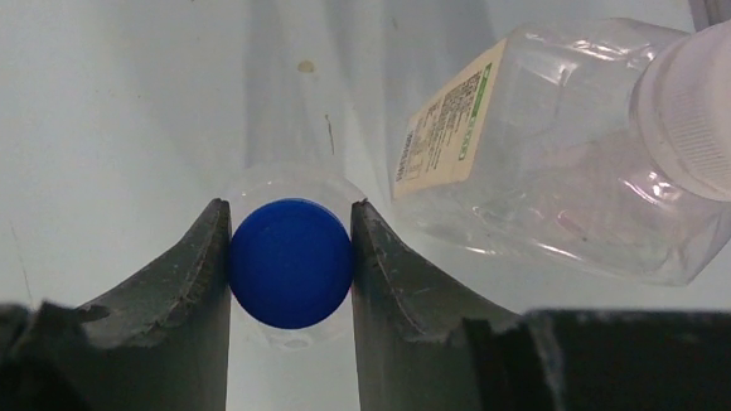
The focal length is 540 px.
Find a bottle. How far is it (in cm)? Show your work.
Pixel: (596, 148)
Endpoints: (603, 22), (620, 275)
Span in the image = √((620 - 603)² + (275 - 22)²) = 254 px
Real span ≈ 7.3 cm
Depth = focal length · real span / span in the image = 540 · 7.3 / 254 = 15.5 cm
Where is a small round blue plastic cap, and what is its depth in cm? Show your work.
Pixel: (289, 255)
Endpoints: (290, 199), (290, 328)
Span in the image = 328 - 199 = 129 px
Real span ≈ 2.9 cm
Depth = focal length · real span / span in the image = 540 · 2.9 / 129 = 12.1 cm
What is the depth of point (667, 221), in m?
0.14
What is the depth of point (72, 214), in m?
0.34
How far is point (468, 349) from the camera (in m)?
0.04
